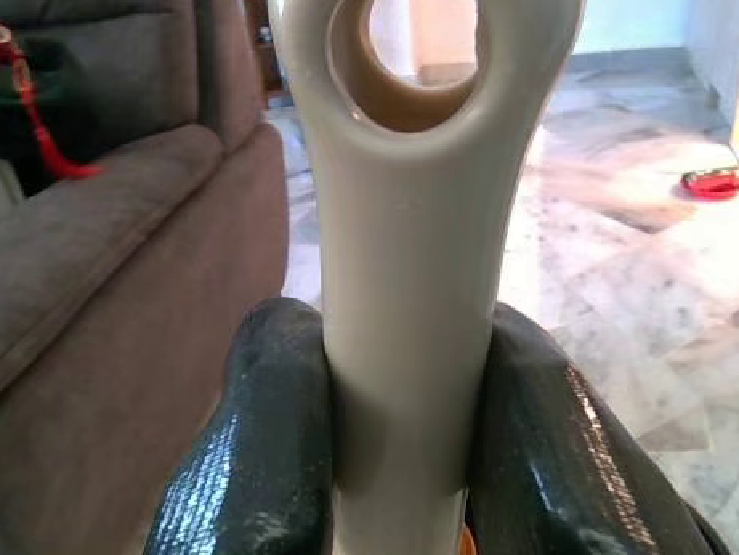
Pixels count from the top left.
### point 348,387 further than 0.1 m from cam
No

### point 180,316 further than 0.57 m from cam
Yes

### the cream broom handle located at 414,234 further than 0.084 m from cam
No

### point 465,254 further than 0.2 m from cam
No

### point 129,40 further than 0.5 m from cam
Yes

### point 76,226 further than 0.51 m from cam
Yes

